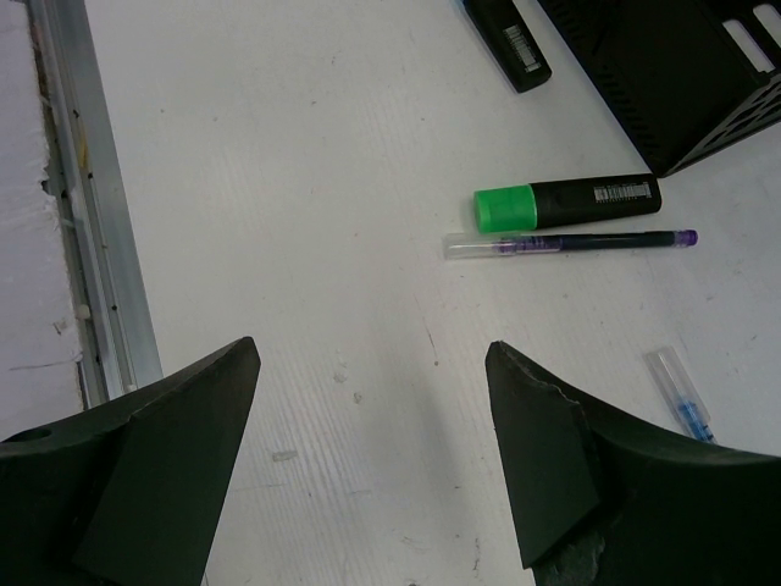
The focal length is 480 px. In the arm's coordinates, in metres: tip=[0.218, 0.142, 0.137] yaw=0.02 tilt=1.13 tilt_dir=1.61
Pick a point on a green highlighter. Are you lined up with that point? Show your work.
Green highlighter: at (535, 206)
Spot straight below the gripper: (388, 381)
Offset right in the picture ≈ 0.082 m
Offset up in the picture ≈ 0.096 m
Picture right, in the arm's axes = (cos(yaw), sin(yaw)) = (cos(0.02), sin(0.02)) = (1.000, 0.020)
Picture up, in the arm's axes = (-sin(yaw), cos(yaw)) = (-0.020, 1.000)
Move = offset right * picture right + offset up * picture up = 0.082 * (1.000, 0.020) + 0.096 * (-0.020, 1.000) = (0.080, 0.098) m
Goal = tip + move = (0.218, 0.142) + (0.080, 0.098) = (0.298, 0.240) m
Length of the move = sqrt(0.080^2 + 0.098^2) = 0.127 m
Lined up (within 0.02 m)? 0.127 >= 0.02, so no
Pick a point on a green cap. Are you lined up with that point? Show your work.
Green cap: at (508, 208)
Spot straight below the gripper: (388, 381)
Offset right in the picture ≈ 0.067 m
Offset up in the picture ≈ 0.096 m
Picture right, in the arm's axes = (cos(yaw), sin(yaw)) = (cos(0.02), sin(0.02)) = (1.000, 0.020)
Picture up, in the arm's axes = (-sin(yaw), cos(yaw)) = (-0.020, 1.000)
Move = offset right * picture right + offset up * picture up = 0.067 * (1.000, 0.020) + 0.096 * (-0.020, 1.000) = (0.065, 0.097) m
Goal = tip + move = (0.218, 0.142) + (0.065, 0.097) = (0.283, 0.239) m
Length of the move = sqrt(0.065^2 + 0.097^2) = 0.117 m
Lined up (within 0.02 m)? 0.117 >= 0.02, so no
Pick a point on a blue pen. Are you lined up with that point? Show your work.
Blue pen: at (679, 391)
Spot straight below the gripper: (388, 381)
Offset right in the picture ≈ 0.158 m
Offset up in the picture ≈ -0.005 m
Picture right, in the arm's axes = (cos(yaw), sin(yaw)) = (cos(0.02), sin(0.02)) = (1.000, 0.020)
Picture up, in the arm's axes = (-sin(yaw), cos(yaw)) = (-0.020, 1.000)
Move = offset right * picture right + offset up * picture up = 0.158 * (1.000, 0.020) + (-0.005) * (-0.020, 1.000) = (0.158, -0.002) m
Goal = tip + move = (0.218, 0.142) + (0.158, -0.002) = (0.376, 0.140) m
Length of the move = sqrt(0.158^2 + (-0.002)^2) = 0.158 m
Lined up (within 0.02 m)? 0.158 >= 0.02, so no
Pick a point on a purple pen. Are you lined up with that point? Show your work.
Purple pen: at (459, 244)
Spot straight below the gripper: (388, 381)
Offset right in the picture ≈ 0.041 m
Offset up in the picture ≈ 0.078 m
Picture right, in the arm's axes = (cos(yaw), sin(yaw)) = (cos(0.02), sin(0.02)) = (1.000, 0.020)
Picture up, in the arm's axes = (-sin(yaw), cos(yaw)) = (-0.020, 1.000)
Move = offset right * picture right + offset up * picture up = 0.041 * (1.000, 0.020) + 0.078 * (-0.020, 1.000) = (0.039, 0.079) m
Goal = tip + move = (0.218, 0.142) + (0.039, 0.079) = (0.257, 0.221) m
Length of the move = sqrt(0.039^2 + 0.079^2) = 0.088 m
Lined up (within 0.02 m)? 0.088 >= 0.02, so no
